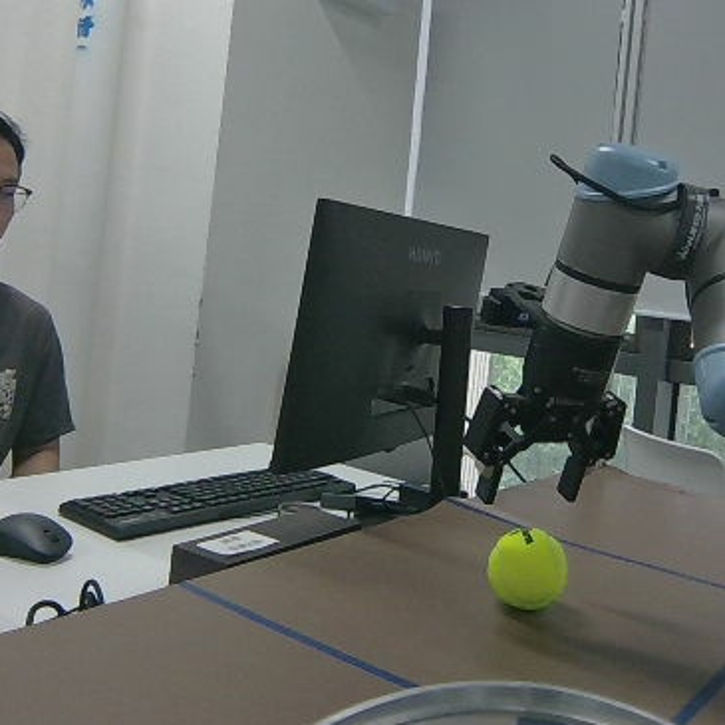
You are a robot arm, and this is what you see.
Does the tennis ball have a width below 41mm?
nope

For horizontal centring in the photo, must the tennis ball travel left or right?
left

